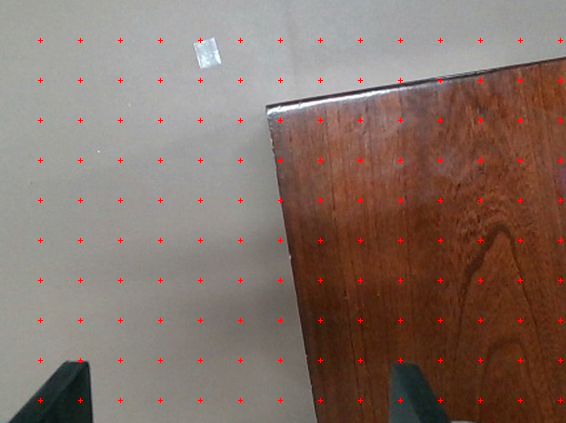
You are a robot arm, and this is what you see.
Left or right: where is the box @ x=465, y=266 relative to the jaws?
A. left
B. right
B. right
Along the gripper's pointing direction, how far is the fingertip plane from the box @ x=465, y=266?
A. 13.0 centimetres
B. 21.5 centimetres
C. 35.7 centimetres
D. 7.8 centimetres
B. 21.5 centimetres
